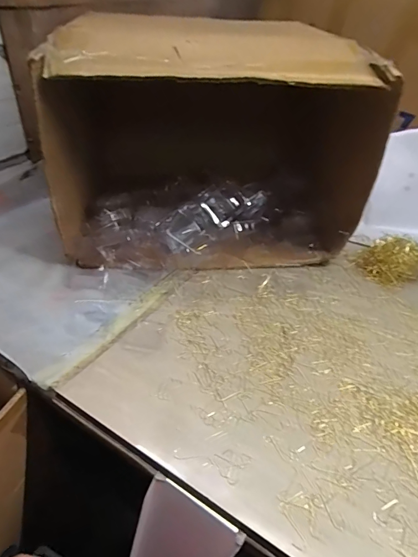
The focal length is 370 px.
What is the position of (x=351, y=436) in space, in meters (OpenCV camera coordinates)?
(0.183, 0.204, 0.480)

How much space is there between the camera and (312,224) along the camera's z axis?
33.31 inches

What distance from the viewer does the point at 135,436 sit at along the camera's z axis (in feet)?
1.514

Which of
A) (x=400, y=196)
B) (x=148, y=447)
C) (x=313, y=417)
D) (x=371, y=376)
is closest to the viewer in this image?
(x=148, y=447)

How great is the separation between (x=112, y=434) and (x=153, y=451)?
6.1cm

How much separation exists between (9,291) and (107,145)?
13.24 inches

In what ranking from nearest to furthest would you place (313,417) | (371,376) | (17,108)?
(313,417) < (371,376) < (17,108)

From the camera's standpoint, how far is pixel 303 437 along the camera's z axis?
1.552 feet

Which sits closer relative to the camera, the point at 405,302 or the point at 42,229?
the point at 405,302

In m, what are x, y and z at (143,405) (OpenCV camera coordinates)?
(-0.090, 0.173, 0.496)

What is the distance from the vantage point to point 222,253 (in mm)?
774

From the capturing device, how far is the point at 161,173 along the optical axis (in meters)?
0.847

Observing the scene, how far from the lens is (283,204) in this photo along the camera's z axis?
0.879 meters

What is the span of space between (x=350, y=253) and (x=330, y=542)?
1.955ft

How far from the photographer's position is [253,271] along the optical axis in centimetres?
77.1

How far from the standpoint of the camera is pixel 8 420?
1.646 feet

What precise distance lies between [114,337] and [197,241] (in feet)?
0.825

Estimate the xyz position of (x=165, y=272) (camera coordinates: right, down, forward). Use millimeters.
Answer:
(-87, -10, 736)

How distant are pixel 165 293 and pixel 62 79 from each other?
37.4 centimetres

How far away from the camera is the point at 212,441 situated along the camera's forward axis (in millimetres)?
460

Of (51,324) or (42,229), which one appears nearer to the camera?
(51,324)

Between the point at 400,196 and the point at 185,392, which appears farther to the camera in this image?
the point at 400,196

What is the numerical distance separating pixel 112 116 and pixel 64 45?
123 millimetres
